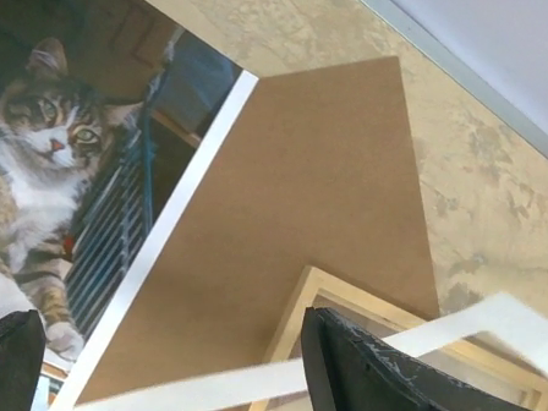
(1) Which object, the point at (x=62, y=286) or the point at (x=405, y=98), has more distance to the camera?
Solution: point at (x=405, y=98)
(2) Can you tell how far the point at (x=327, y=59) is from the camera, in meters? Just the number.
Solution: 0.515
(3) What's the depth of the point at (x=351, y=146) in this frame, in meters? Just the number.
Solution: 0.527
